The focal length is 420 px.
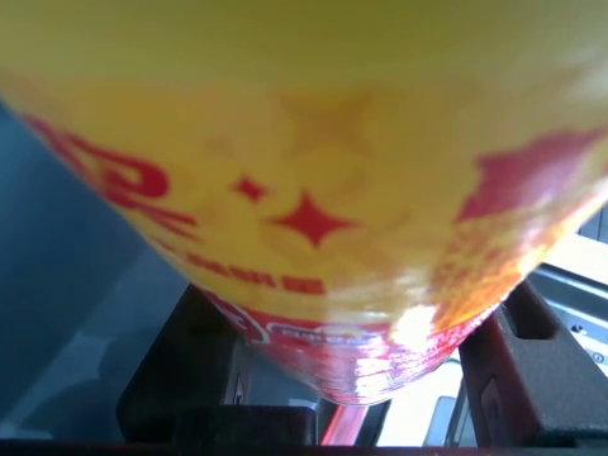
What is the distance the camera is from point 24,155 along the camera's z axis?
10.22 inches

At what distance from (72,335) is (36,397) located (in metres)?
0.03

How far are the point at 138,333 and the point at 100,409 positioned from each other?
3.8 centimetres

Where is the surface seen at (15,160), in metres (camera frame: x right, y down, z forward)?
(-0.175, -0.041, 0.256)

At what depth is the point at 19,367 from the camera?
195 millimetres

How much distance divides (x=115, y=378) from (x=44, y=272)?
0.234 feet

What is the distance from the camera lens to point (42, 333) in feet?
0.68

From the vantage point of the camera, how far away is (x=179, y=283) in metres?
0.23

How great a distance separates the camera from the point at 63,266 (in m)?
0.23

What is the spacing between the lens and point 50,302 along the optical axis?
215 millimetres

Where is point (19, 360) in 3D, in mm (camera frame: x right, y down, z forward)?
(-134, 63, 197)

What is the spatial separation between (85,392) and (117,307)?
4.3 centimetres

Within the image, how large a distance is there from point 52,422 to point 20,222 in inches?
4.44

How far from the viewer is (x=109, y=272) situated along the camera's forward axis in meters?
0.23

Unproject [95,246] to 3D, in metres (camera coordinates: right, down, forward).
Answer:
(-0.117, 0.010, 0.235)

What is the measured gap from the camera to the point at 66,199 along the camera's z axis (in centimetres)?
24.7

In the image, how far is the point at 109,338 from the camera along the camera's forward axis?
20.9cm

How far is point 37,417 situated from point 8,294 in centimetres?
6.6
